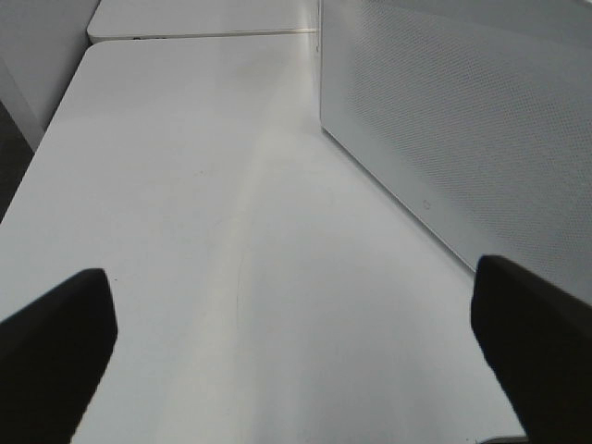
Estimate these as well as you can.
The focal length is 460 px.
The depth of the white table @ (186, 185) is 0.500 meters.
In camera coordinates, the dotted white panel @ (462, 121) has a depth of 0.342 meters.
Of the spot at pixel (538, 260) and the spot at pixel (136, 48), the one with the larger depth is the spot at pixel (136, 48).
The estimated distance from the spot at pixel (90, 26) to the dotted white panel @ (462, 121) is 0.635 meters.
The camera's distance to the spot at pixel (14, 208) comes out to 0.488 meters.
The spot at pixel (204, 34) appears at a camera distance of 0.708 meters.
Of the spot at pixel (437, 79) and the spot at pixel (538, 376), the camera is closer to the spot at pixel (538, 376).
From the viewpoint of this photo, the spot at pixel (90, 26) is 0.733 meters away.
